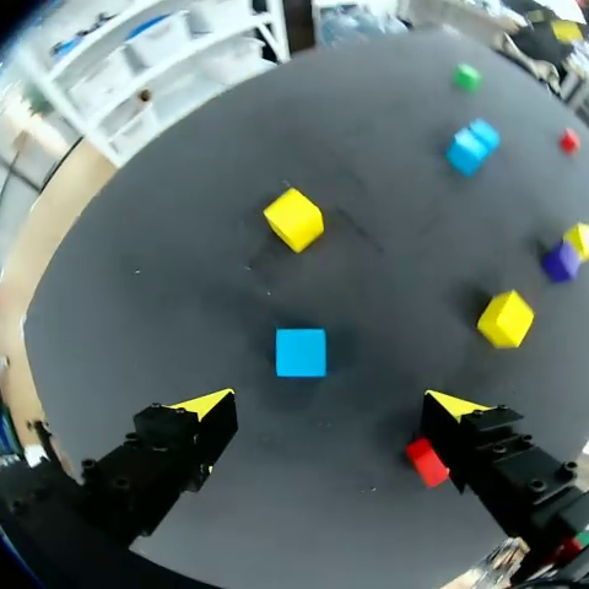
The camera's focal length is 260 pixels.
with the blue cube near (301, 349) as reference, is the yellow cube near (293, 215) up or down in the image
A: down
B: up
B
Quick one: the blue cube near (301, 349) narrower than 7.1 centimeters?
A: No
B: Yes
B
